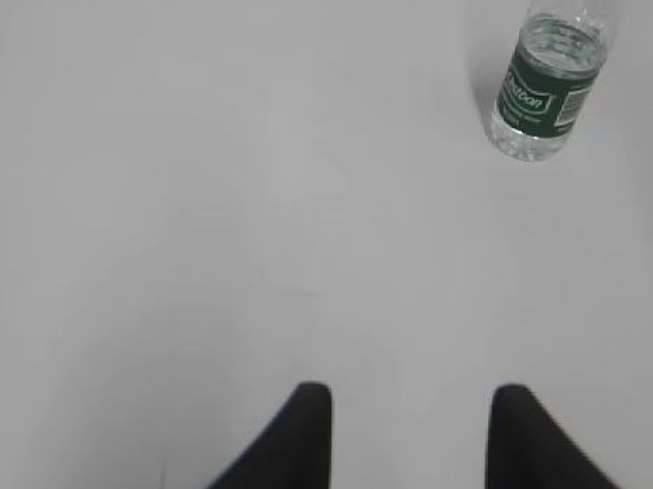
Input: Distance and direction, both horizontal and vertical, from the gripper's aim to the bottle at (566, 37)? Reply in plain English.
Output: Relative to where the gripper currently aims, the bottle at (566, 37) lies 9 cm right and 3 cm up.
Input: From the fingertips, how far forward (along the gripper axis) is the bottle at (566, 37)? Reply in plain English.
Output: For the fingertips to be even with the bottle at (566, 37), the arm must advance 34 cm.
